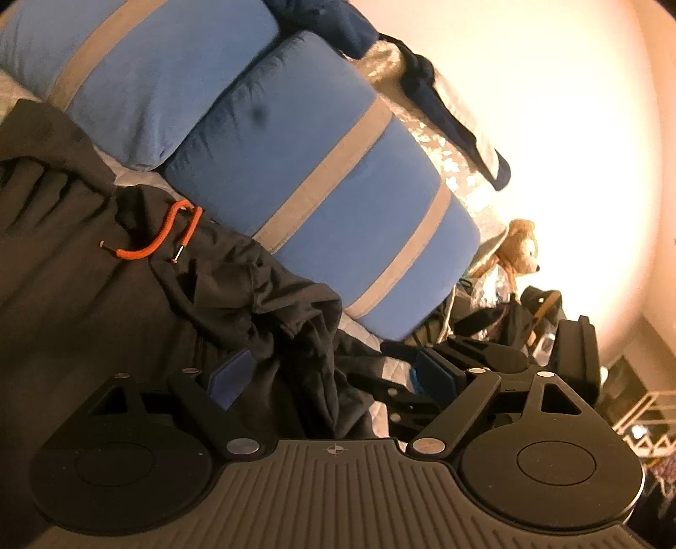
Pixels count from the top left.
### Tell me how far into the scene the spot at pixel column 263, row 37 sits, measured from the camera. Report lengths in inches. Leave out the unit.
12.7

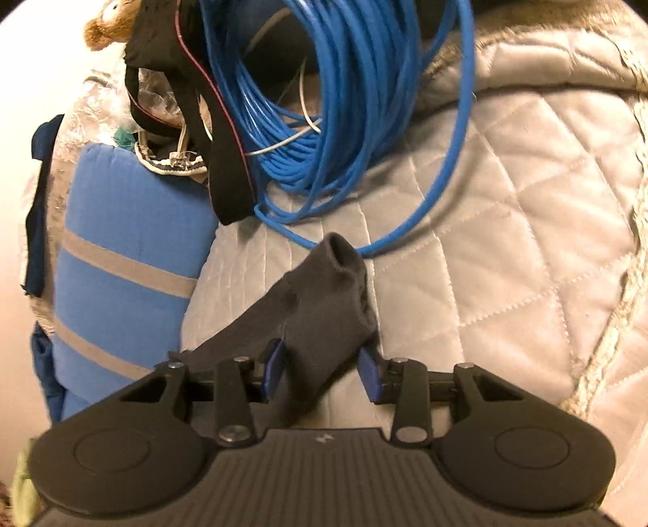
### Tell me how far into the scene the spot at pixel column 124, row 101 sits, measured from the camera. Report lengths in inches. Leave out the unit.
14.7

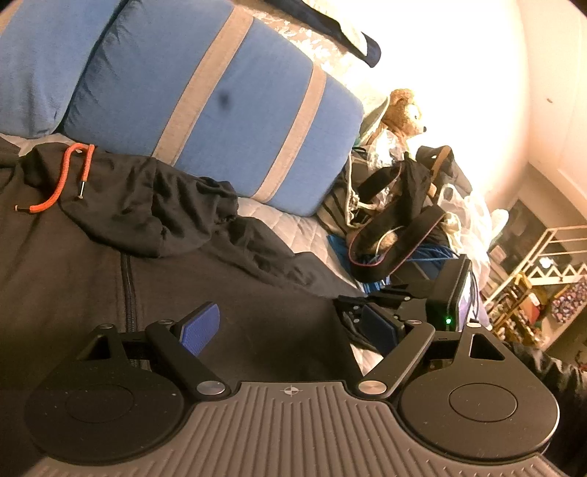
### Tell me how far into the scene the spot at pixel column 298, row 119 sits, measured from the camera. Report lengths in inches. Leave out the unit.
18.1

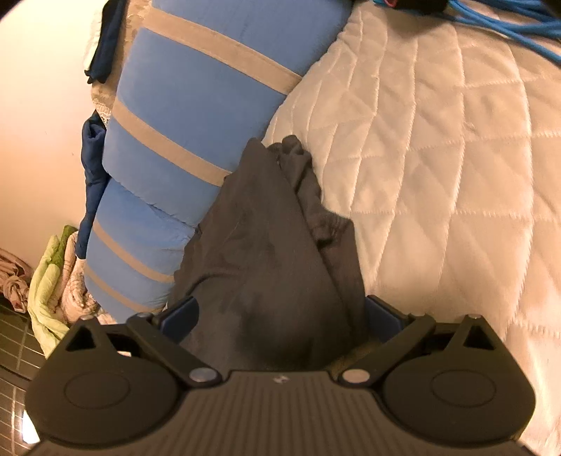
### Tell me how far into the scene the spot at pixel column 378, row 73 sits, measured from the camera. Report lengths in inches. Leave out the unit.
8.0

